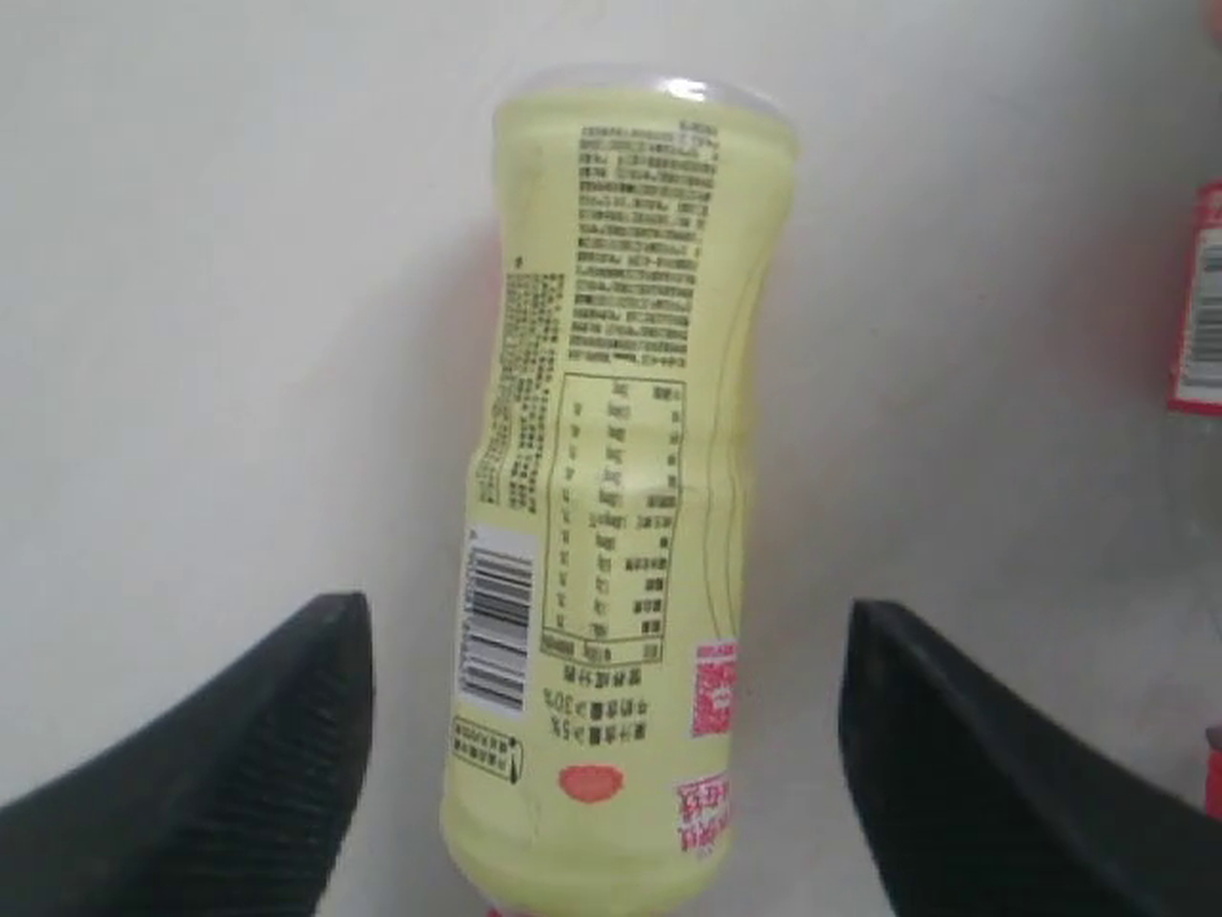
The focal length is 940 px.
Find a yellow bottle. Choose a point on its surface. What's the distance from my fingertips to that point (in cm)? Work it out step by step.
Where the fingertips would meet: at (620, 666), depth: about 12.0 cm
Yellow bottle: at (611, 480), depth: about 17.6 cm
Ahead = object depth - fingertip depth = 17.6 - 12.0 = 5.6 cm
Right of the fingertips: about -0.1 cm
Down from the fingertips: about -2.0 cm
Straight-line distance = sqrt(ahead^2 + right^2 + down^2) = sqrt(5.6^2 + (-0.1)^2 + (-2.0)^2) = 5.9 cm
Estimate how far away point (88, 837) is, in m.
0.066
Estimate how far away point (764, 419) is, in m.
0.231
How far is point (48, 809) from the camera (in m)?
0.070
